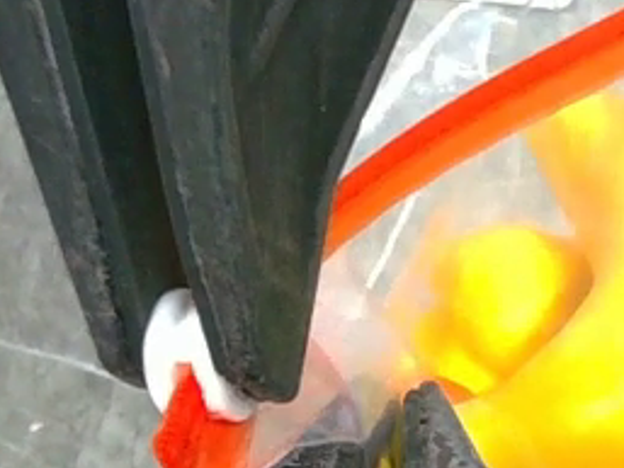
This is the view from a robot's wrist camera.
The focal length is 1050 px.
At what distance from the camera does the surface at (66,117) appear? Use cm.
11.3
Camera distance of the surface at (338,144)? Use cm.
12.9
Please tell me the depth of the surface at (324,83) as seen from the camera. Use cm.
12.9
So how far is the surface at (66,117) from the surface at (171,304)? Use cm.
2.4
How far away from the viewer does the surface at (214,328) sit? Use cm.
11.7
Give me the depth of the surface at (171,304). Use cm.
12.1
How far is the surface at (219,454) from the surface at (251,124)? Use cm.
3.8
